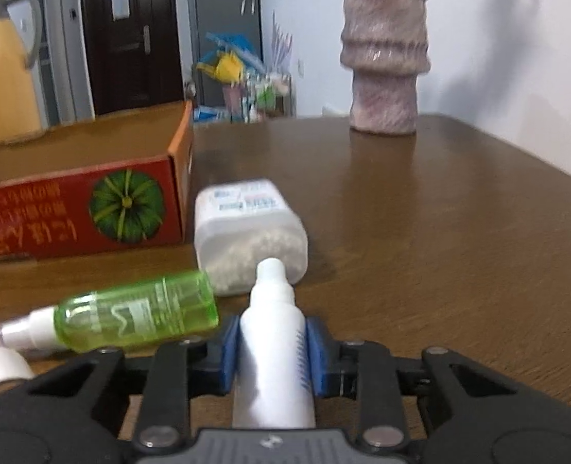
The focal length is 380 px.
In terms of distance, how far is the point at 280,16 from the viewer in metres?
2.05

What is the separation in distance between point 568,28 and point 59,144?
0.71 metres

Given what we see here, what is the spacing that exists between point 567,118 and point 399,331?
44.6 cm

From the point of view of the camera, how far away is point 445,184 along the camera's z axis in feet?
1.25

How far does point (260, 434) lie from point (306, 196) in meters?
0.31

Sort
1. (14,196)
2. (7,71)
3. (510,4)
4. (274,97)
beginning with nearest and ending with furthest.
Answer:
(14,196), (7,71), (510,4), (274,97)

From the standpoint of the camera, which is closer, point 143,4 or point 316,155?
point 316,155

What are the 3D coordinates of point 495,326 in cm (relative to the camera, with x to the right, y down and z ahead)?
(12.4, 5.5, 19.7)

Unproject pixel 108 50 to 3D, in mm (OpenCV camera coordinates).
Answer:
(-2152, -2238, 3957)

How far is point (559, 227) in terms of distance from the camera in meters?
0.29

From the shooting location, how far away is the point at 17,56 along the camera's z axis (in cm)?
42.9

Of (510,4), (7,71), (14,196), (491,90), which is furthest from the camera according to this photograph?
(491,90)

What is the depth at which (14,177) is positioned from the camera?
1.442ft

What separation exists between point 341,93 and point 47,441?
1424 mm

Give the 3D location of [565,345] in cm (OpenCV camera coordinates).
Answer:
(16.6, 6.6, 17.5)

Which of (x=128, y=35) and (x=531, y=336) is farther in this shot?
(x=128, y=35)

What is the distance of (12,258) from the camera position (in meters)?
0.27

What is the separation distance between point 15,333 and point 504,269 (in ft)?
1.05

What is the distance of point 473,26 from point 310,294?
0.62 m

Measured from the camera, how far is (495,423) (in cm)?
5.5

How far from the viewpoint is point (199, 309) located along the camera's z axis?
193mm

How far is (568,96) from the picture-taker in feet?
1.31

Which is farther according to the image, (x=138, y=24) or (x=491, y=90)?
(x=138, y=24)
